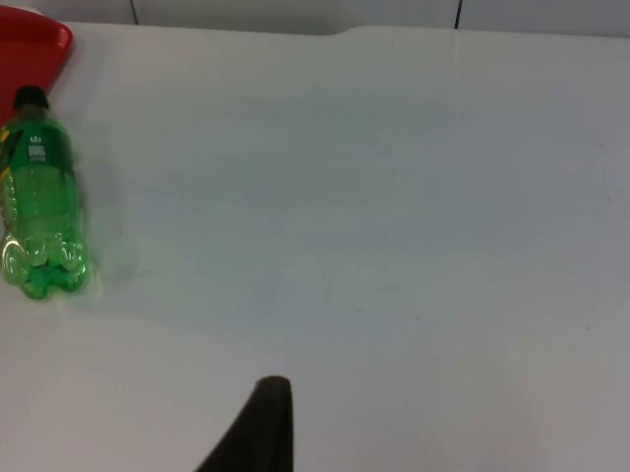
[INFO] farther from viewpoint point <156, 372> vs point <474, 257>: point <474, 257>
[INFO] viewer distance to point <304, 395> (meters): 0.422
[INFO] farther object (point <442, 145> | point <73, 285>): point <442, 145>
[INFO] point <529, 350> camera distance (meters): 0.444
[INFO] point <115, 416> z-depth (meters): 0.413
